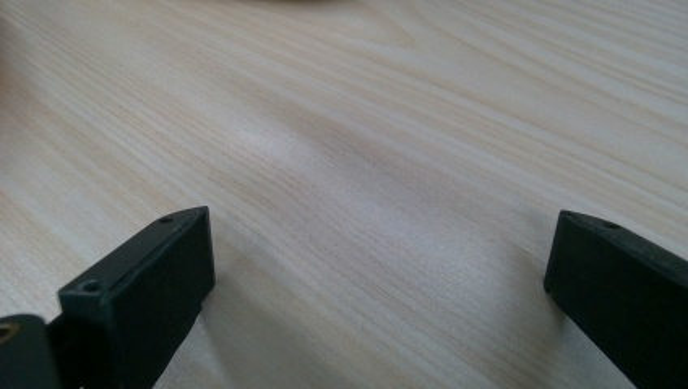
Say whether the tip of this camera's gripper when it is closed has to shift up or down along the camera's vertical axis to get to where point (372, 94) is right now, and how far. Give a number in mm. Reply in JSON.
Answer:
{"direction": "up", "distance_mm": 43}

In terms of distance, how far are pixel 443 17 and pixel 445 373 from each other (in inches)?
5.30

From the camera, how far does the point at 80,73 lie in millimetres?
134

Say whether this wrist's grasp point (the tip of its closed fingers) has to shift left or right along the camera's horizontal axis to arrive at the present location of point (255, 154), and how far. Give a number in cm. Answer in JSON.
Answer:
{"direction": "left", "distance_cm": 3.8}

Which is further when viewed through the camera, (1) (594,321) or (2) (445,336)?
(2) (445,336)

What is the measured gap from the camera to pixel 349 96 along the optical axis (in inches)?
5.02

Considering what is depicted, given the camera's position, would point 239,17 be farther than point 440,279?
Yes

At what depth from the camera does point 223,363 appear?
0.288 feet

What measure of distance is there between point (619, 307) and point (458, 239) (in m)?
0.042

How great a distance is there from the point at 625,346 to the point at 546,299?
0.031m

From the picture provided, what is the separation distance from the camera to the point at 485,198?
108 mm

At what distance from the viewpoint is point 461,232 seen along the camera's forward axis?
4.07 inches

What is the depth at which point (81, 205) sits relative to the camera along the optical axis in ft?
0.356

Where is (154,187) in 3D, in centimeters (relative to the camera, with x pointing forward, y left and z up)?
(11.1, 6.0, 0.2)

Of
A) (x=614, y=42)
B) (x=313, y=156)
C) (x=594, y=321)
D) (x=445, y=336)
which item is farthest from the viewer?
(x=614, y=42)

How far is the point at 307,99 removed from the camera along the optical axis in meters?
0.127

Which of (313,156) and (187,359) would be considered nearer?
(187,359)

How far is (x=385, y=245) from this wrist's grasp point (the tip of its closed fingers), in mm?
14

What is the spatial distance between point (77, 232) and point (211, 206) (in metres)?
0.040

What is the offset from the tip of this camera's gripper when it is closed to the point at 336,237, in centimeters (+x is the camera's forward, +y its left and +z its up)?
(-1.0, 1.1, -0.6)

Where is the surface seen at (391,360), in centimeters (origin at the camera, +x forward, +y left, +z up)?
(8.8, -1.2, -4.2)

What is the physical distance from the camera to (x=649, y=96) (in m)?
0.127

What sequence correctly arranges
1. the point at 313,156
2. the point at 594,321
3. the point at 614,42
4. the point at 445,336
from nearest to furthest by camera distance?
the point at 594,321
the point at 445,336
the point at 313,156
the point at 614,42

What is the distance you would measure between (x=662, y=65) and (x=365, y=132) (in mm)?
118

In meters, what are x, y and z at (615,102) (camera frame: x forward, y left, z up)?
(0.126, -0.098, 0.033)

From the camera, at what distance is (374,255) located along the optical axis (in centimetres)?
10.0

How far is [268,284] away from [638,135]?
0.430ft
